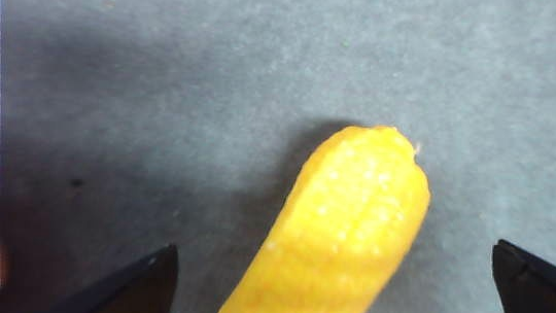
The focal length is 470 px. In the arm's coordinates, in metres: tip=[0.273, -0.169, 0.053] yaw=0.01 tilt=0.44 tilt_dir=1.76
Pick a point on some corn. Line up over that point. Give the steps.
Corn: at (320, 287)
Where the gripper would land: (337, 257)
Error right in the image ≈ -0.005 m
Error up in the image ≈ -0.009 m
Image right, in the arm's axes = (cos(yaw), sin(yaw)) = (cos(0.01), sin(0.01)) = (1.000, 0.010)
Image up, in the arm's axes = (-sin(yaw), cos(yaw)) = (-0.010, 1.000)
Move = error right × image right + error up × image up = -0.005 × (1.000, 0.010) + (-0.009) × (-0.010, 1.000) = (-0.005, -0.009) m
Goal = tip + move = (0.273, -0.169) + (-0.005, -0.009) = (0.268, -0.178) m
Length of the move = √((-0.005)² + (-0.009)²) = 0.010 m
Already lined up (within 0.02 m)? 0.010 < 0.02, so yes
